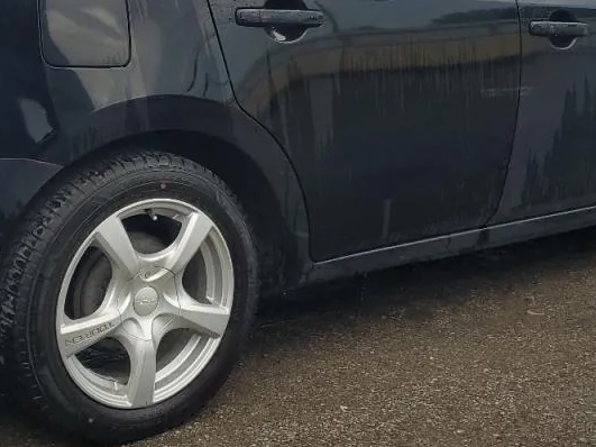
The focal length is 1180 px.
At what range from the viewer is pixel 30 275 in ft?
8.61

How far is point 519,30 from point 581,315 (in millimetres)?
989

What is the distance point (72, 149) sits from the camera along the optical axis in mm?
2618

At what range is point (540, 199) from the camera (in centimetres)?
369

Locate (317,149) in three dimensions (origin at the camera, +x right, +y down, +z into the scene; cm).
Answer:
(5, -19, 309)

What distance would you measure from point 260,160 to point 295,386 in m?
0.69

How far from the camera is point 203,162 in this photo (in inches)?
116

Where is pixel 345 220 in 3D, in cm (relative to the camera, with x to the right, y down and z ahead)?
(13, -1, 323)

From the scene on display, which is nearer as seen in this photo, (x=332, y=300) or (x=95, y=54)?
(x=95, y=54)

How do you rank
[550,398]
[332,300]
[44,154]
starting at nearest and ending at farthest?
1. [44,154]
2. [550,398]
3. [332,300]

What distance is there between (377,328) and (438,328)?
0.61ft

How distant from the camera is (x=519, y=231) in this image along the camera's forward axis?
3.70m

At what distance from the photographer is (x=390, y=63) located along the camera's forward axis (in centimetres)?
318

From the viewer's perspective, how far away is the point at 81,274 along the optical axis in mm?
2787

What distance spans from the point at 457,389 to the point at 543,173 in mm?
769

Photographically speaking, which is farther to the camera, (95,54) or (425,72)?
(425,72)

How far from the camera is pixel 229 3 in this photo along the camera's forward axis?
286cm

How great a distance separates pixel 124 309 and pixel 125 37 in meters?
0.65

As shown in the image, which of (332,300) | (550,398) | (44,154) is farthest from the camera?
(332,300)

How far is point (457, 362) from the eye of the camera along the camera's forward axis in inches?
137

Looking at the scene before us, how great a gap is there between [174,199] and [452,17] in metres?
1.01

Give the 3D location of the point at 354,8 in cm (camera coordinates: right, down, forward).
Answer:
(15, -57, 308)

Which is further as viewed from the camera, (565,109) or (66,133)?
(565,109)
